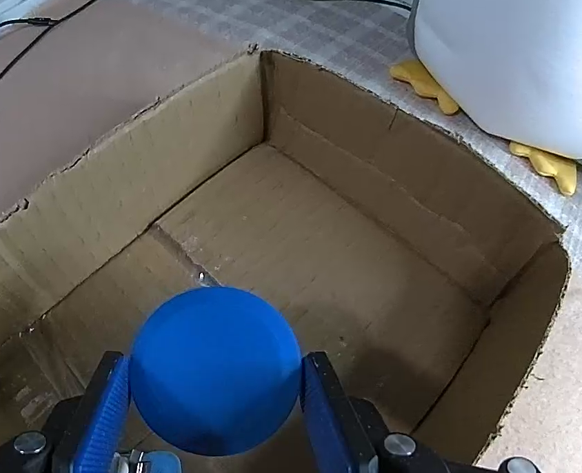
sensor-to-spot at pixel x=222, y=469 distance: 14.7 cm
sensor-to-spot at pixel x=361, y=153 distance: 20.0 cm
sensor-to-spot at pixel x=340, y=143 distance: 20.5 cm
sensor-to-spot at pixel x=109, y=406 distance: 8.8 cm
sensor-to-spot at pixel x=145, y=341 distance: 10.9 cm
sensor-to-spot at pixel x=104, y=115 distance: 25.1 cm
the spot at pixel x=143, y=35 z-depth: 30.3 cm
